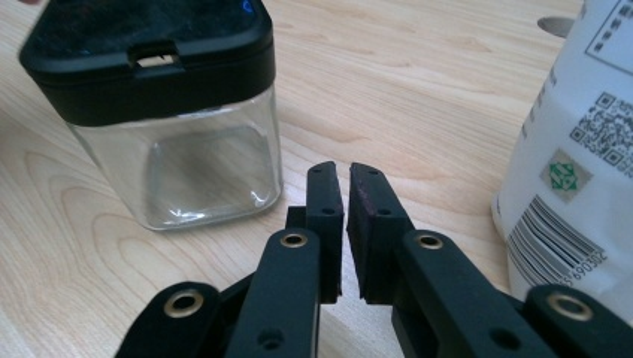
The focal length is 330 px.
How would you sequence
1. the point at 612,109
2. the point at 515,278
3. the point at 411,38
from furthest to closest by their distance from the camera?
the point at 411,38, the point at 515,278, the point at 612,109

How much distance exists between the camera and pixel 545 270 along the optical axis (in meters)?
0.110

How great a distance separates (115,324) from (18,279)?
5.1 centimetres

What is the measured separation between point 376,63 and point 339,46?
0.128 feet

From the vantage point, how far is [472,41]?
0.279m

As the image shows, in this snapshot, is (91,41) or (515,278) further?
(515,278)

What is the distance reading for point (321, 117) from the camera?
0.209 metres

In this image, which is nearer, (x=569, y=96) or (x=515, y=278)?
(x=569, y=96)

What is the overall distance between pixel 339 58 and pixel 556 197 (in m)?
0.195

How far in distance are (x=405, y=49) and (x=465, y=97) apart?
73mm

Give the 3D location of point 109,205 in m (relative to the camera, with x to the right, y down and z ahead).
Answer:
(-0.103, 0.013, 0.161)

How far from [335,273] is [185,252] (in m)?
0.091

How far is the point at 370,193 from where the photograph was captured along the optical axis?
8.7 cm

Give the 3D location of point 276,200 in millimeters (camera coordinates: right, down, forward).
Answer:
(-19, 10, 163)

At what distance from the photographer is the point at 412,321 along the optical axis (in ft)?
0.217

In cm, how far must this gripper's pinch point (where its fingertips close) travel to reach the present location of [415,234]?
4.1

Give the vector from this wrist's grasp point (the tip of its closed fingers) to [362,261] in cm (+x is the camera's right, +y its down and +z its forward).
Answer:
(0.3, 1.2, -3.1)

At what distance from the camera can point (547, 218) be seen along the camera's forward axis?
0.348ft

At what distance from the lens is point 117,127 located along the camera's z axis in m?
0.105

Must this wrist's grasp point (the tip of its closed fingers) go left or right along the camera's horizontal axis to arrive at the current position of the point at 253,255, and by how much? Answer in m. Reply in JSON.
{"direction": "left", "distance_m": 0.036}

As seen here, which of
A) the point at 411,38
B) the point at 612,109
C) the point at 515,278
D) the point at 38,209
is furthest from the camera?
the point at 411,38

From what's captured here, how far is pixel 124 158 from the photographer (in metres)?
0.114

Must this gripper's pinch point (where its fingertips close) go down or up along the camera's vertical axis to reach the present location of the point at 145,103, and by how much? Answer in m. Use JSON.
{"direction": "up", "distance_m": 0.032}

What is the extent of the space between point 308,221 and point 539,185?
0.082 metres

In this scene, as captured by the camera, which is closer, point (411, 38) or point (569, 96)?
point (569, 96)

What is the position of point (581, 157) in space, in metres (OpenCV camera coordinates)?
(0.076, -0.006, 0.092)

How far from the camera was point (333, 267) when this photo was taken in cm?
7.9
